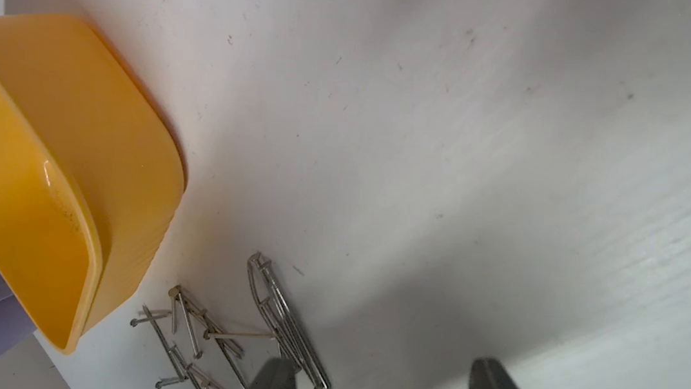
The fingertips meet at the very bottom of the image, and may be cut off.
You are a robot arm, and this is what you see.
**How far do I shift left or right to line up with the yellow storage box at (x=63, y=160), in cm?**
left 15.6

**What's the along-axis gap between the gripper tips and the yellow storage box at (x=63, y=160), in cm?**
12.0

